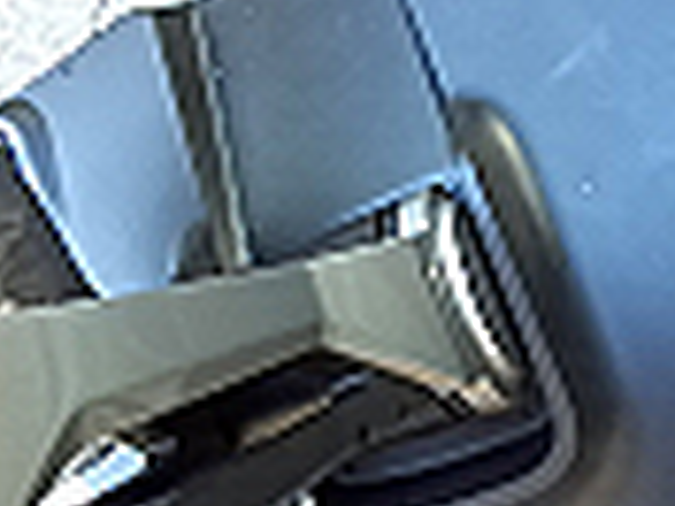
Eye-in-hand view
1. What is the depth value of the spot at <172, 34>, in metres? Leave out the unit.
0.578
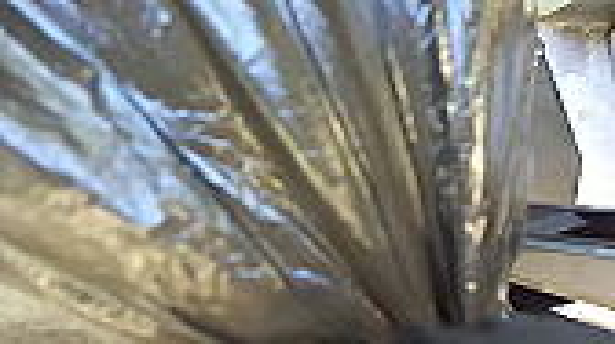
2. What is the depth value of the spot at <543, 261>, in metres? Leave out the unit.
0.220
